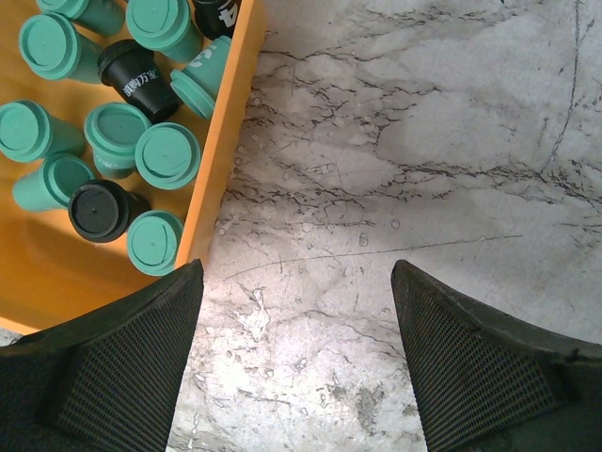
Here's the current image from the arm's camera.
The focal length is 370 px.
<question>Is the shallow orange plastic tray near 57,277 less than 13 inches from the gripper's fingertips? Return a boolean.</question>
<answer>true</answer>
